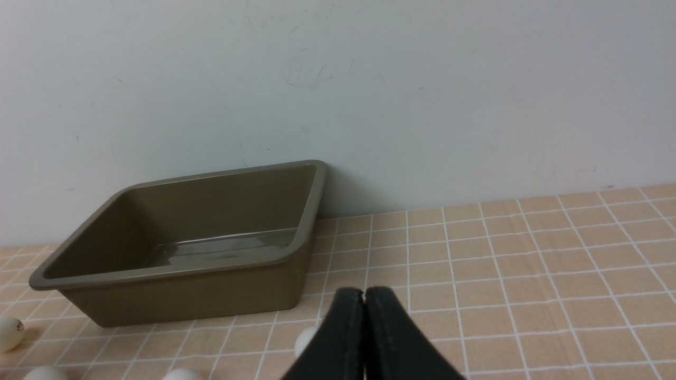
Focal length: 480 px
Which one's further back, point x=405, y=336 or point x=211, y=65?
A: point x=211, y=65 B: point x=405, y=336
A: point x=211, y=65
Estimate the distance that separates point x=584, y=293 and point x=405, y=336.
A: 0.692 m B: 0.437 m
B: 0.437 m
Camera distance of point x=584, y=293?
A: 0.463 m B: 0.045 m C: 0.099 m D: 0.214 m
A: 0.463 m
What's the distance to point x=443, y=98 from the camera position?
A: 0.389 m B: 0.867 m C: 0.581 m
C: 0.581 m
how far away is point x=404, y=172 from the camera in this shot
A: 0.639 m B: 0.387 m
A: 0.639 m
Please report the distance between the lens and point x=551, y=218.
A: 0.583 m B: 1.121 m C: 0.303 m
A: 0.583 m
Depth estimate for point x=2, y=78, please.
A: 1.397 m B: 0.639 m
B: 0.639 m
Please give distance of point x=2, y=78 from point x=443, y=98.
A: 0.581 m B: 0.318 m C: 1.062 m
A: 0.581 m
